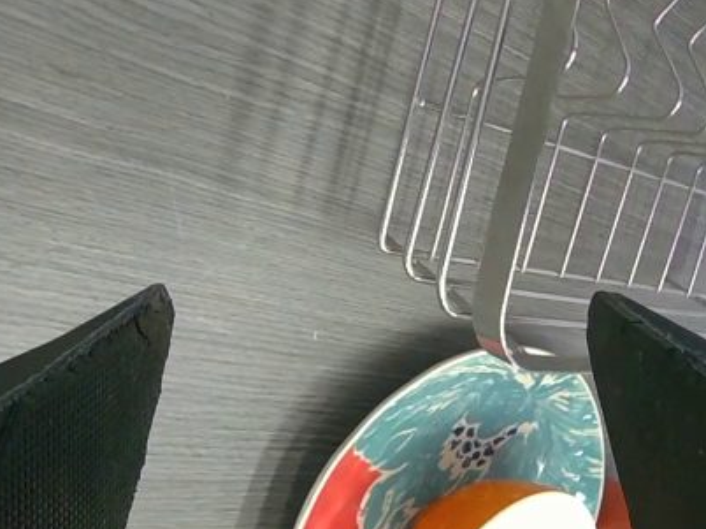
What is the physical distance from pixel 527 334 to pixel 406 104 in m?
0.155

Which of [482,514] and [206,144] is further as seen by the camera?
[482,514]

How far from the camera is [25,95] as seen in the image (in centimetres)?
22.9

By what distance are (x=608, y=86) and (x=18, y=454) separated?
354 millimetres

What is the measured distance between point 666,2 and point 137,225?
315mm

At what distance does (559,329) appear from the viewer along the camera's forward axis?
39.8 centimetres

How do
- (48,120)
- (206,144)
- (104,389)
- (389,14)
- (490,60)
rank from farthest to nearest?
(490,60) > (389,14) > (206,144) > (48,120) > (104,389)

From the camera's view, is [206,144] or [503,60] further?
[503,60]

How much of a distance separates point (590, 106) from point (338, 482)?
23.4cm

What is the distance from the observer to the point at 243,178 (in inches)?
10.82

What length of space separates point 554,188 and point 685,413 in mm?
280

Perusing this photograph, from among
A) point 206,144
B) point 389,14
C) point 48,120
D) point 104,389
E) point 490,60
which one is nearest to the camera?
point 104,389

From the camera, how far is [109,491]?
0.397 feet

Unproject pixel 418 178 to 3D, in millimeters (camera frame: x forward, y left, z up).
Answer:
(319, -31, 40)

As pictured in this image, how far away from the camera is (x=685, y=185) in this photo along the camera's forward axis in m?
0.427

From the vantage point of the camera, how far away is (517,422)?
1.251ft

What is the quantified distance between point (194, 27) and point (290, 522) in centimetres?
22.5

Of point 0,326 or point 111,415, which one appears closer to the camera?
point 111,415

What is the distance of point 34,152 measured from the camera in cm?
23.5

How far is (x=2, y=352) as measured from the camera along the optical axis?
0.248 metres

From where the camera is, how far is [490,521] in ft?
1.000

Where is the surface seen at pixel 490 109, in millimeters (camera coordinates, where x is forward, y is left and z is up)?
(330, -68, 76)

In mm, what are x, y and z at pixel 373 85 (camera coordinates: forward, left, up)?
(293, -9, 77)
